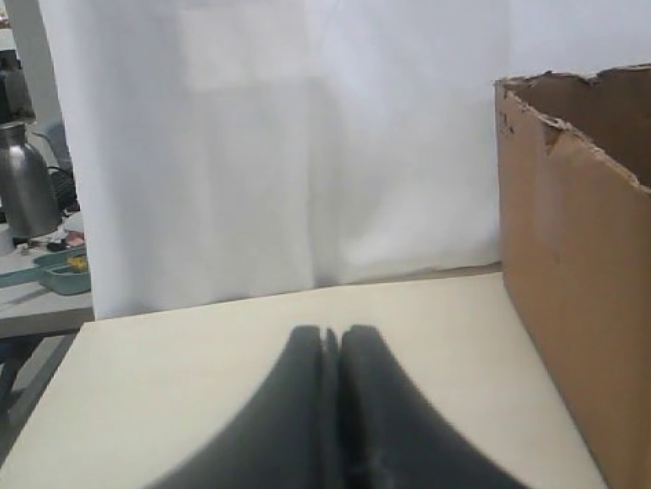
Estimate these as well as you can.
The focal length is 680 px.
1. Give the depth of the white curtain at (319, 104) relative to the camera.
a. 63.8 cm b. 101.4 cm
a
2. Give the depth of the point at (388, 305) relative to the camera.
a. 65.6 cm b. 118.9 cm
a
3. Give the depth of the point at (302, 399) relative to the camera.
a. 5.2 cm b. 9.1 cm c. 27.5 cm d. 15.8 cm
b
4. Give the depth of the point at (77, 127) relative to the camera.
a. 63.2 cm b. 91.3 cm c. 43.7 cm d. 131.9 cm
a
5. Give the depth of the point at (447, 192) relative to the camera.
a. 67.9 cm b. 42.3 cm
a
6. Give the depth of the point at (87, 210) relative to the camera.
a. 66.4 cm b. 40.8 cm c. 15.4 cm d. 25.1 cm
a
